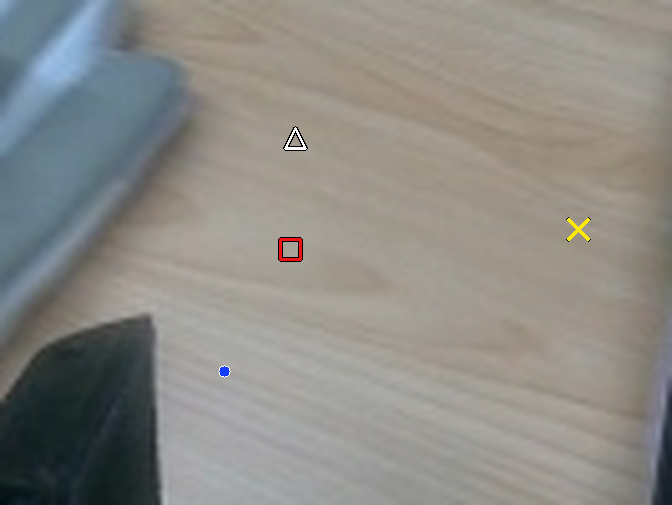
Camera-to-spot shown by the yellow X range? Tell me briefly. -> Approximately 0.260 meters.
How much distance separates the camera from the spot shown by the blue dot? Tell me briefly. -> Somewhere near 0.233 meters.
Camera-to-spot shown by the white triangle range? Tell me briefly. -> 0.280 meters or so.
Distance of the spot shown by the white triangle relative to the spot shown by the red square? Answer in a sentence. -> It comes to 0.037 meters.
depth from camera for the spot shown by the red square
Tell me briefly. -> 0.256 meters, roughly.
